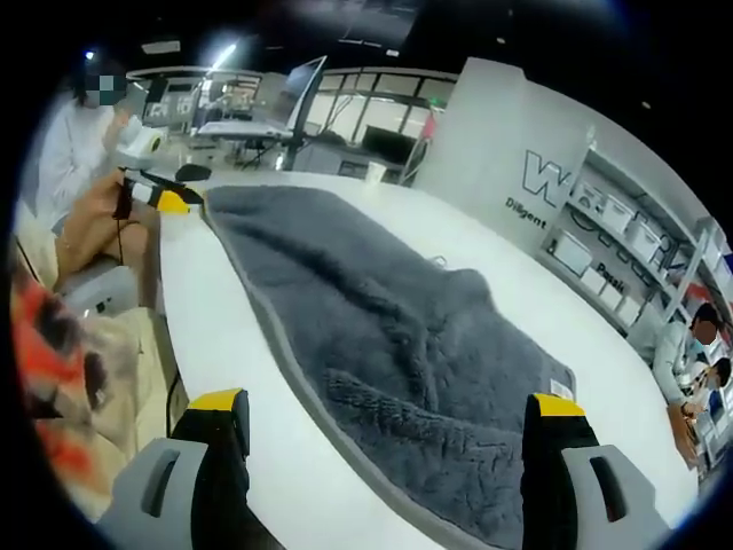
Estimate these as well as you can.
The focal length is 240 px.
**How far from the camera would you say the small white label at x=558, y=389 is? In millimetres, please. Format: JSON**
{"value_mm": 240}

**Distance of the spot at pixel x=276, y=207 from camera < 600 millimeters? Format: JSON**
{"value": true}

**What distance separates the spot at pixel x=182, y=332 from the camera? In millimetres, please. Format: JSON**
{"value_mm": 150}

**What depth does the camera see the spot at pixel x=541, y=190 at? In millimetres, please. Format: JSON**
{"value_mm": 2020}

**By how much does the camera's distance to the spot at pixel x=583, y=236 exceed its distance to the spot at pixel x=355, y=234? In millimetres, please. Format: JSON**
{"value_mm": 1410}

